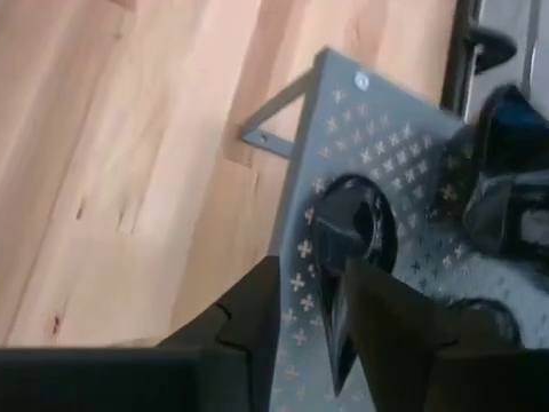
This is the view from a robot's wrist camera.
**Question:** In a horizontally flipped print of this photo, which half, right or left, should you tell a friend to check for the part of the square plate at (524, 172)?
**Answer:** left

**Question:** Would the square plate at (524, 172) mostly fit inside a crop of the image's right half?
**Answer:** yes

